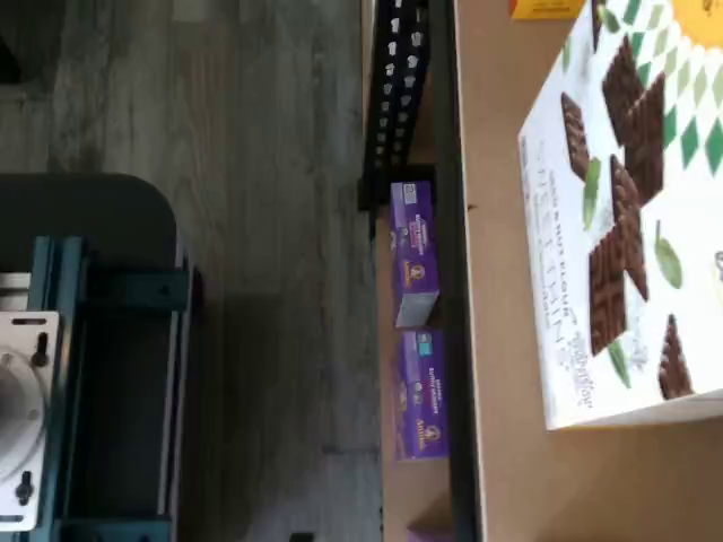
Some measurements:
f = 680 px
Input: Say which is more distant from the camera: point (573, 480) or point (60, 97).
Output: point (60, 97)
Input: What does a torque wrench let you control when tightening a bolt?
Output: It lets you control how much twisting force is applied to the bolt.
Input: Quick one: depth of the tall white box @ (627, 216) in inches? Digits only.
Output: 8.1
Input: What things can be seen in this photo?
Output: There are purple boxes on a lower shelf, a large white box with pictures of brown crackers, part of a yellow item, a black perforated shelf post, a grey wood-look floor and some dark equipment with a silver plate.
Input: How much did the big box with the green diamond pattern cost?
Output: I can't tell its price from the photo.
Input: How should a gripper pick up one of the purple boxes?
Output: Gently by its sides, without crushing it.
